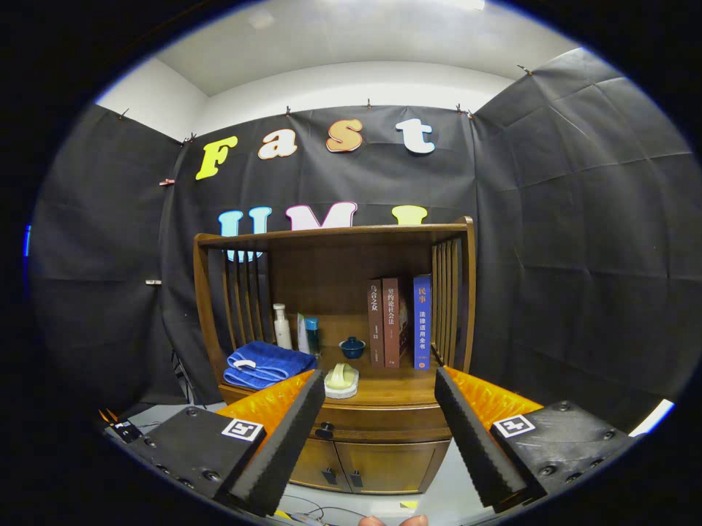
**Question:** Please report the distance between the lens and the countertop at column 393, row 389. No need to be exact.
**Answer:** ~45 centimetres

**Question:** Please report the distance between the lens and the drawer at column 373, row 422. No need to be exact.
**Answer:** ~39 centimetres

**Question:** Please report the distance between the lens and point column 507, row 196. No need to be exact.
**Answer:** ~86 centimetres

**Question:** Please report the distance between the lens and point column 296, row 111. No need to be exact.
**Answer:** ~111 centimetres

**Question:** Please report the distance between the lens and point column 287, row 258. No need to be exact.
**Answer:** ~77 centimetres

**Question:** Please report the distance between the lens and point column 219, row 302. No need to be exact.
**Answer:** ~111 centimetres

